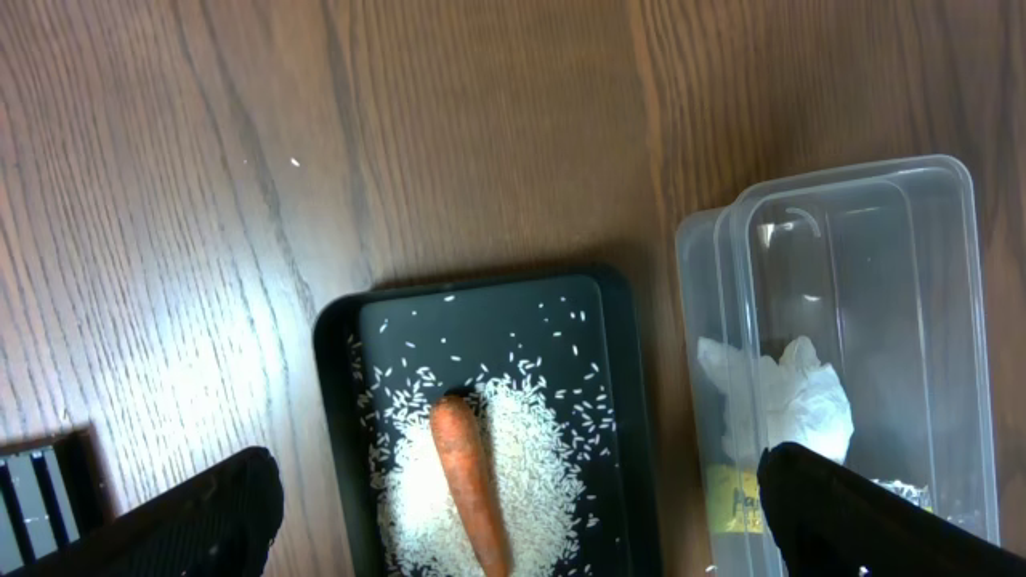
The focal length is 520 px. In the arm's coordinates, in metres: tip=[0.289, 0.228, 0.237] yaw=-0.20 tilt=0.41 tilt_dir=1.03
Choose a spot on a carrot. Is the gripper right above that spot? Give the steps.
Carrot: at (454, 423)
Where the gripper would land: (460, 313)
Offset right in the picture ≈ -0.005 m
Offset up in the picture ≈ -0.065 m
Picture right, in the arm's axes = (cos(yaw), sin(yaw)) = (cos(-0.20), sin(-0.20)) = (0.980, -0.199)
Picture up, in the arm's axes = (-sin(yaw), cos(yaw)) = (0.199, 0.980)
Move = offset right × picture right + offset up × picture up = -0.005 × (0.980, -0.199) + (-0.065) × (0.199, 0.980) = (-0.018, -0.063) m
New position = tip + move = (0.289, 0.228) + (-0.018, -0.063) = (0.271, 0.165) m
Distance to move = √((-0.018)² + (-0.063)²) = 0.066 m
Lined up (within 0.02 m)? 0.066 ≥ 0.02, so no
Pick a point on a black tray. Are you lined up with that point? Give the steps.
Black tray: at (492, 310)
Where the gripper would land: (460, 313)
Offset right in the picture ≈ 0.020 m
Offset up in the picture ≈ 0.002 m
Picture right, in the arm's axes = (cos(yaw), sin(yaw)) = (cos(-0.20), sin(-0.20)) = (0.980, -0.199)
Picture up, in the arm's axes = (-sin(yaw), cos(yaw)) = (0.199, 0.980)
Move = offset right × picture right + offset up × picture up = 0.020 × (0.980, -0.199) + 0.002 × (0.199, 0.980) = (0.020, -0.002) m
New position = tip + move = (0.289, 0.228) + (0.020, -0.002) = (0.309, 0.226) m
Distance to move = √(0.020² + (-0.002)²) = 0.02010 m
Lined up (within 0.02 m)? 0.02010 ≥ 0.02, so no
